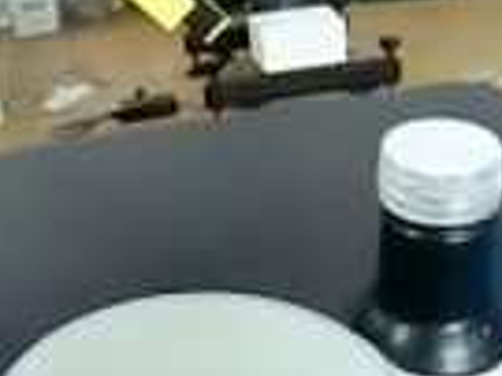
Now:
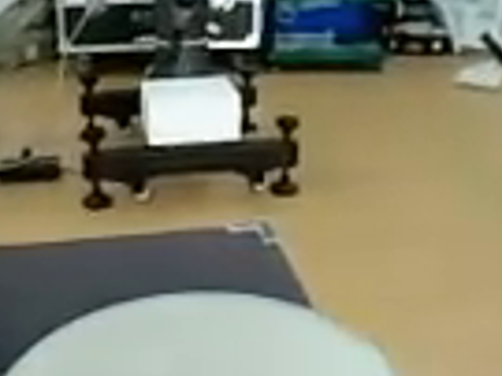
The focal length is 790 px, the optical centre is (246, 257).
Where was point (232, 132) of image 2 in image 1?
[339, 55]
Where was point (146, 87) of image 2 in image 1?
[254, 21]
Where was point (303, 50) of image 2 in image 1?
out of view
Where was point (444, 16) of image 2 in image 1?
out of view
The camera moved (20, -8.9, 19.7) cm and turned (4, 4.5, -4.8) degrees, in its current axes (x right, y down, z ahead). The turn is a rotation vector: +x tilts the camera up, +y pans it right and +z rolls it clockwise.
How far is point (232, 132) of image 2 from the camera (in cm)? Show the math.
Match in image 1: (339, 55)
Lens distortion: too large to triangulate
Estimated depth ≈ 246.7 cm
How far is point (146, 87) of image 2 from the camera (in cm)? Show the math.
Match in image 1: (254, 21)
Lens distortion: too large to triangulate
Estimated depth ≈ 245.2 cm
